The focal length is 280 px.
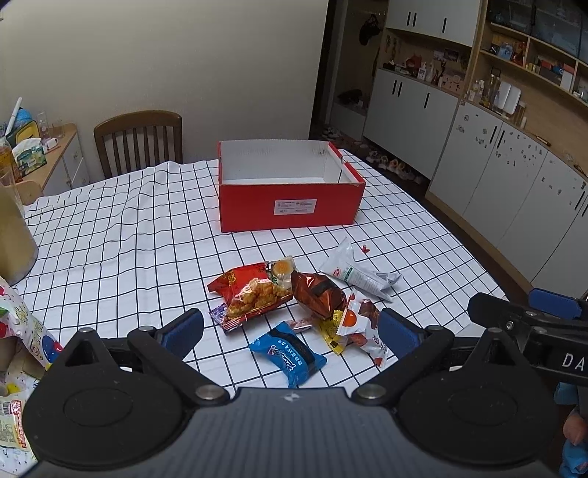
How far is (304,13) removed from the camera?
40.59 inches

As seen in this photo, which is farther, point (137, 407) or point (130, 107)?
point (130, 107)

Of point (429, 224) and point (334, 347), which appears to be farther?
point (429, 224)

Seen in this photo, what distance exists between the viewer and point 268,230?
53.9cm

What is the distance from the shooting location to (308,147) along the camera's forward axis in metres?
0.66

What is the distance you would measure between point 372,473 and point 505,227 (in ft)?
7.25

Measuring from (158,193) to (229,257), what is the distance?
0.921ft

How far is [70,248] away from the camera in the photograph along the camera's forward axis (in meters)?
0.43

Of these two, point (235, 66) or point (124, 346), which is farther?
point (235, 66)

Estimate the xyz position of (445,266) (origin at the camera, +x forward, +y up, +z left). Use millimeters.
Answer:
(517, -45, -329)

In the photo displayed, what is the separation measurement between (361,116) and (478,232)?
1.70 metres

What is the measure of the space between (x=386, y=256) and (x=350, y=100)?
9.635 ft

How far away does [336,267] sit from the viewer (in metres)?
0.46

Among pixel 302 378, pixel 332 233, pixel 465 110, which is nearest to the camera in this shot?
pixel 302 378

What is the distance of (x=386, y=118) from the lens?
236.8 cm

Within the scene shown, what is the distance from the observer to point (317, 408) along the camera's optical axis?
0.178 feet

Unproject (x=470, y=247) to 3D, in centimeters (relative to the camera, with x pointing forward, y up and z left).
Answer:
(179.5, -1.9, -139.3)

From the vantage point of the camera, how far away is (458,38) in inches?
54.17

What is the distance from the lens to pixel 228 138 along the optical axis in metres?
1.36

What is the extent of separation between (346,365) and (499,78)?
2443mm

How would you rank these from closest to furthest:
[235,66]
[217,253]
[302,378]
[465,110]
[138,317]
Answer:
[302,378] → [138,317] → [217,253] → [235,66] → [465,110]

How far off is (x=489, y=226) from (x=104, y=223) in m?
2.28

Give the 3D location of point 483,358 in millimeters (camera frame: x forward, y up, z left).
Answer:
(66, -36, -61)
